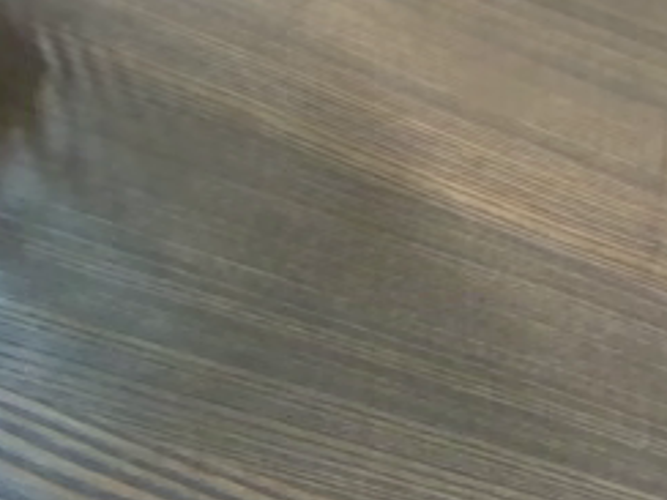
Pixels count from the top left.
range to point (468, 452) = 263 mm
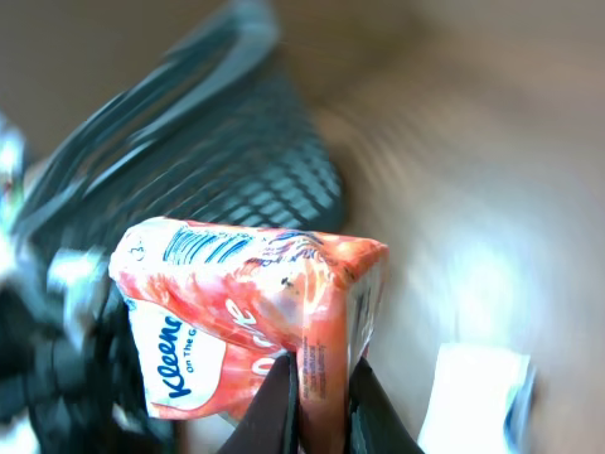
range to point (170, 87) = 684 mm
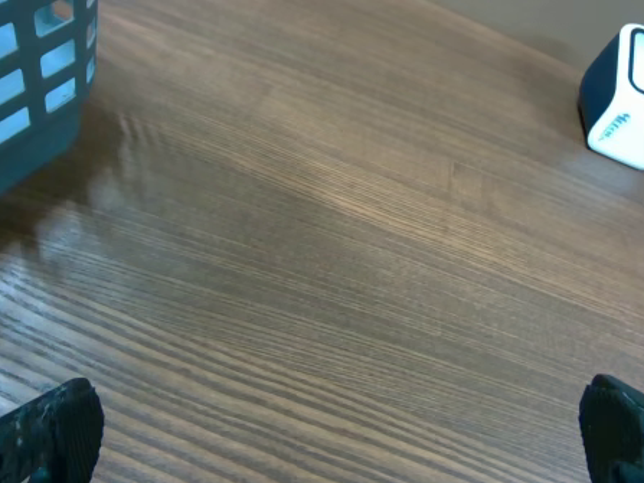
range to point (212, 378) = 233 mm
